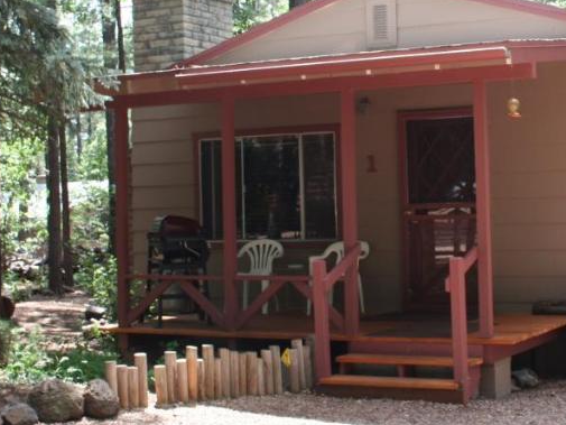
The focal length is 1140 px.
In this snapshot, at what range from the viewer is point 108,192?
22.8 m

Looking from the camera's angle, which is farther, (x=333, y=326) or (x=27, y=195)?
(x=27, y=195)

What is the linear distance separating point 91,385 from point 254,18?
1870 centimetres

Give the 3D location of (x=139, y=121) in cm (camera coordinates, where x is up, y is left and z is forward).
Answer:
(93, 146, 1172)

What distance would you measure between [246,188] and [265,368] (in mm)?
2843

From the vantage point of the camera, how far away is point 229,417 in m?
7.59

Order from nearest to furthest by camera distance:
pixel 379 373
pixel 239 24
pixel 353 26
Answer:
1. pixel 379 373
2. pixel 353 26
3. pixel 239 24

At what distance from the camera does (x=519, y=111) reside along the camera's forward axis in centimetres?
979

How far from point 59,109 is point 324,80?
80.3 inches

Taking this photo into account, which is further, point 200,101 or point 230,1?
point 230,1

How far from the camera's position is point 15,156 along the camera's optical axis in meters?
24.1

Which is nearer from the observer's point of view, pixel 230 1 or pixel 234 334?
pixel 234 334

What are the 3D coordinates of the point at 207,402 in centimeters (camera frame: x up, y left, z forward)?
(-134, 52, 822)

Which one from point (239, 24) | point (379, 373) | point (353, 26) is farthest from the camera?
point (239, 24)

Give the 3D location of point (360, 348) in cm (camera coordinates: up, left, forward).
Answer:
(-104, -60, 882)

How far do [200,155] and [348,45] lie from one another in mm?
1892

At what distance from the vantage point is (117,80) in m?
9.50

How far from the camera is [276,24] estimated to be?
10900mm

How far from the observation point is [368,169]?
10.6 m

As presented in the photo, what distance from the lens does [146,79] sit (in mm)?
10008

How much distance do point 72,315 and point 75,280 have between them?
448 centimetres

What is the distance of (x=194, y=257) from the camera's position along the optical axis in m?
10.6

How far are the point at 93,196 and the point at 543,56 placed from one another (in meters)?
17.1
